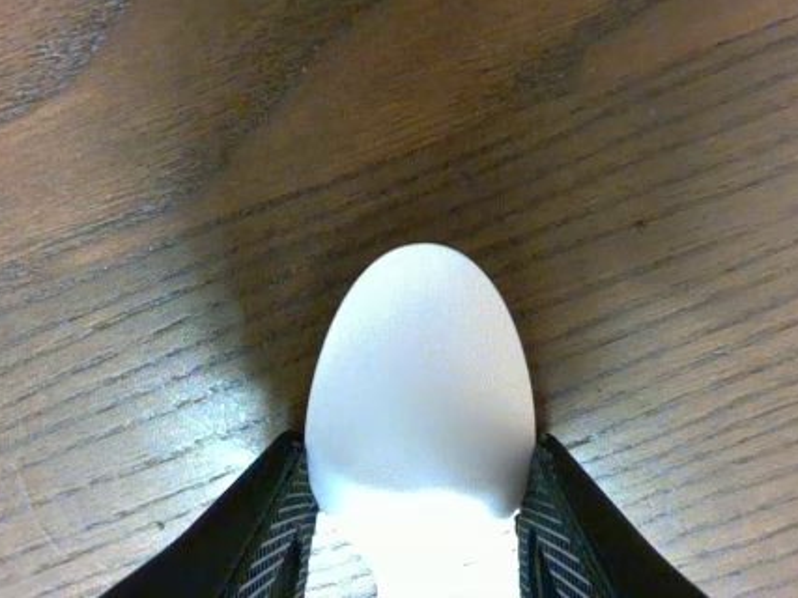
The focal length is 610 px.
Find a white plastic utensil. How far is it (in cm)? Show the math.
Pixel: (421, 413)
Edge pixels: (307, 421), (533, 421)
Apparent size = 533 − 307 = 226 px
Physical size ≈ 3.3 cm
Distance from the camera = focal length × physical size / apparent size = 610 × 3.3 / 226 = 8.9 cm
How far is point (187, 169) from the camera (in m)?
0.082
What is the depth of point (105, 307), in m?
0.089
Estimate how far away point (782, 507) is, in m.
0.097
